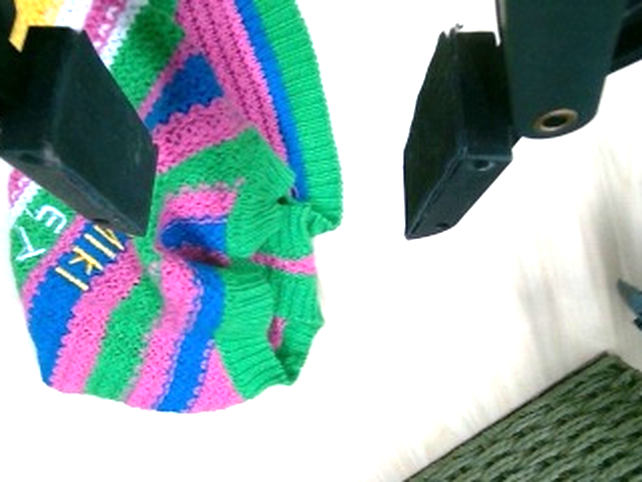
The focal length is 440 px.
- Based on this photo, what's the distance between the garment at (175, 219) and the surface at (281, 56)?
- Roughly 8.0 cm.
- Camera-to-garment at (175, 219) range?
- The garment at (175, 219) sits about 15.4 cm away.
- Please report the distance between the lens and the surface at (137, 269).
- The camera is 16.7 cm from the surface at (137, 269).
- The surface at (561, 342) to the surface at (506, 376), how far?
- The distance is about 4.5 cm.
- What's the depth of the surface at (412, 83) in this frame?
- Approximately 20.0 cm.
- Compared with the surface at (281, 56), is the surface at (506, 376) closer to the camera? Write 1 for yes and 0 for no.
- 0
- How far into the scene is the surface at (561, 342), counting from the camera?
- Roughly 29.9 cm.
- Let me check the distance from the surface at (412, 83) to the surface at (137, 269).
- The distance is about 14.4 cm.
